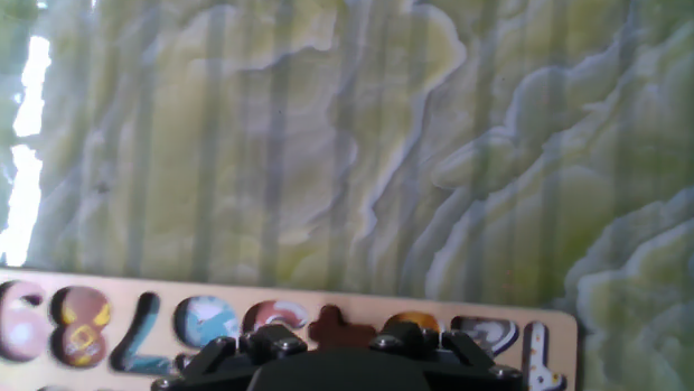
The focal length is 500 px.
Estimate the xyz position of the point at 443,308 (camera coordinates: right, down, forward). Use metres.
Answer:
(0.056, 0.065, 0.293)

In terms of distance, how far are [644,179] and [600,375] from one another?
11.5 cm

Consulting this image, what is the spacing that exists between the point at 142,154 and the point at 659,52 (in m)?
0.311

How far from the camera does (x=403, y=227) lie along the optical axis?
299mm

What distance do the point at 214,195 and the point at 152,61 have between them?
9.0 cm

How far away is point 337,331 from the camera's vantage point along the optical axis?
0.290 meters

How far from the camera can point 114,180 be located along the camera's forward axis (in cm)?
30.7

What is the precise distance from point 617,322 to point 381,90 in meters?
0.191

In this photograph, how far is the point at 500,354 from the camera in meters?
0.292

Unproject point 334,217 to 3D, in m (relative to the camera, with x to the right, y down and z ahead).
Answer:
(-0.008, 0.013, 0.301)

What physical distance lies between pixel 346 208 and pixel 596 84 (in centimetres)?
16.2

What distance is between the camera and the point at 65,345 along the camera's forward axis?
302 millimetres

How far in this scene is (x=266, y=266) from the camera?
0.303 meters

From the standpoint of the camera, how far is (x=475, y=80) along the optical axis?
0.298 meters

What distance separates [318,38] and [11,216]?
0.216m

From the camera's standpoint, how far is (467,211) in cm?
29.7

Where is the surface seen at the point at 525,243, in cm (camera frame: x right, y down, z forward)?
(10.4, 2.8, 29.6)

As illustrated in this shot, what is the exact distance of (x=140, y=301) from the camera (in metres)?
0.299
